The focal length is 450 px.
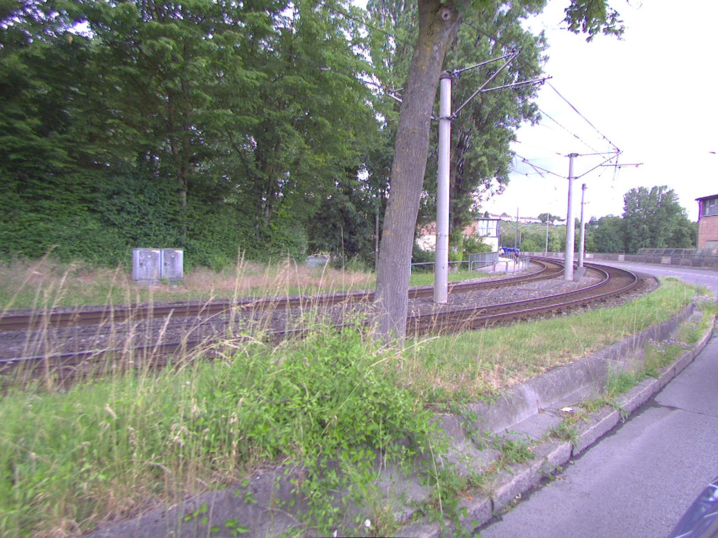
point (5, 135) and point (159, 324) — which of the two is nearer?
point (159, 324)

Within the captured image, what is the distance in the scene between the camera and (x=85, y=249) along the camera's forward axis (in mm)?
14968

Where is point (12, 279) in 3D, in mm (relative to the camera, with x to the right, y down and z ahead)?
(-9003, 249, 11726)

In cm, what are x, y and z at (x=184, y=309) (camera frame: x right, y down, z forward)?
(-437, 96, 1126)

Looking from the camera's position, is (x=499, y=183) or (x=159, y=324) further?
(x=499, y=183)

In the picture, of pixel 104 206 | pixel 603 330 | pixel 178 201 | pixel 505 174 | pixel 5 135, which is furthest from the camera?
pixel 505 174

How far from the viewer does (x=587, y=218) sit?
3694 cm

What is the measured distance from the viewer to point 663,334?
23.9 ft

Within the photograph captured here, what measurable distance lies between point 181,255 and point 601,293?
16425mm

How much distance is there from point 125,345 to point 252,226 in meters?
13.2

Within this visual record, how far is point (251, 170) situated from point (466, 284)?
1059cm

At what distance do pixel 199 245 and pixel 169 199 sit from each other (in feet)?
6.86

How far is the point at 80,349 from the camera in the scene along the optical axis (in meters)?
6.70

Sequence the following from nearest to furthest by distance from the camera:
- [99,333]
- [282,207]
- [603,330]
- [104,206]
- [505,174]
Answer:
[603,330] → [99,333] → [104,206] → [282,207] → [505,174]

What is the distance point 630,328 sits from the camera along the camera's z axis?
706 cm

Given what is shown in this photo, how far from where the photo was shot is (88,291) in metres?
12.2

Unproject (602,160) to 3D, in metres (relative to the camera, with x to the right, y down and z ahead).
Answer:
(12.55, -5.38, 22.67)

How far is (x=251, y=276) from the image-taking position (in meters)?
16.7

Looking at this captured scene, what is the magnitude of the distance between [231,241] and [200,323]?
433 inches

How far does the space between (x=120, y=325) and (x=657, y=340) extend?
28.6 feet

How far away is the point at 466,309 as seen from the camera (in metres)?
11.7

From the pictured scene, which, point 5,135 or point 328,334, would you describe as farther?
point 5,135

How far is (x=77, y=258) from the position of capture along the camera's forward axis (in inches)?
583
